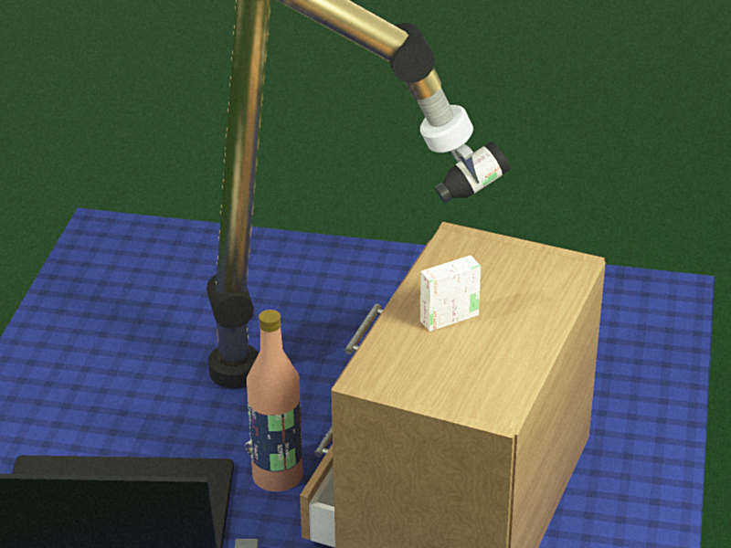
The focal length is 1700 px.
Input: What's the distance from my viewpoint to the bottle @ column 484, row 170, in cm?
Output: 262 centimetres
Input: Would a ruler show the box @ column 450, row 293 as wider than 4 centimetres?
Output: Yep
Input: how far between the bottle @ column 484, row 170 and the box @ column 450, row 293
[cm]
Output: 39 centimetres
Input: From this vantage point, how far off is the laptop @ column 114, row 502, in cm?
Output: 229 centimetres
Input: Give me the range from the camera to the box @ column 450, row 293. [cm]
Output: 229 centimetres
